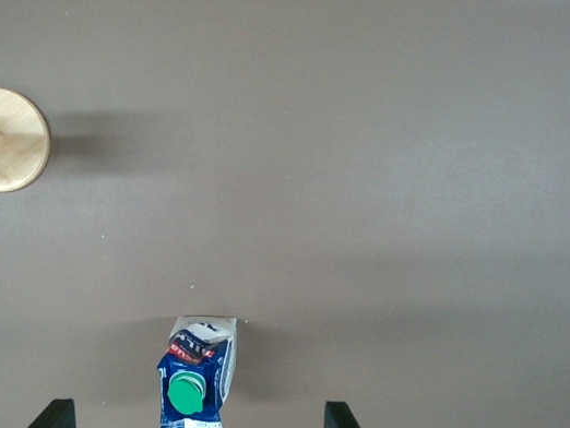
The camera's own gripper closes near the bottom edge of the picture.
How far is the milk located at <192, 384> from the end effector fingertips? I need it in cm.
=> 19.8
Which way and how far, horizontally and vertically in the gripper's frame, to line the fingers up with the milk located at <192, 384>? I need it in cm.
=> 1.8 to the left, 5.4 down
